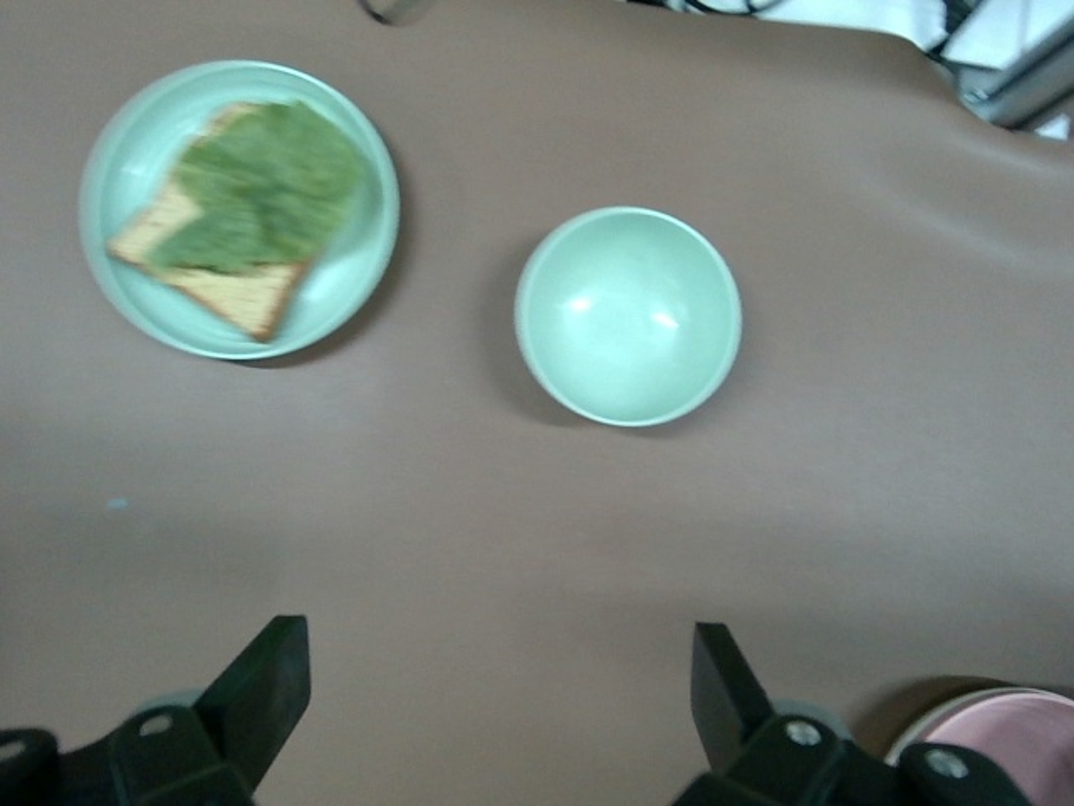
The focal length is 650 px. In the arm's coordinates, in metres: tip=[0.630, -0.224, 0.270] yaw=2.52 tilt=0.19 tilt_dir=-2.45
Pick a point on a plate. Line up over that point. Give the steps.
Plate: pixel (146, 135)
Going straight down, the gripper lands at: (509, 541)
Error right in the image ~ -0.238 m
Error up in the image ~ 0.275 m
Image right, in the arm's axes = (cos(yaw), sin(yaw)) = (cos(2.52), sin(2.52)) = (-0.813, 0.582)
Image up, in the arm's axes = (-sin(yaw), cos(yaw)) = (-0.582, -0.813)
Move = error right * image right + error up * image up = -0.238 * (-0.813, 0.582) + 0.275 * (-0.582, -0.813) = (0.033, -0.362) m
Target = tip + move = (0.630, -0.224) + (0.033, -0.362) = (0.663, -0.586) m
Distance to move = sqrt(0.033**2 + (-0.362)**2) = 0.364 m
Lined up already (within 0.02 m)? 0.364 >= 0.02, so no
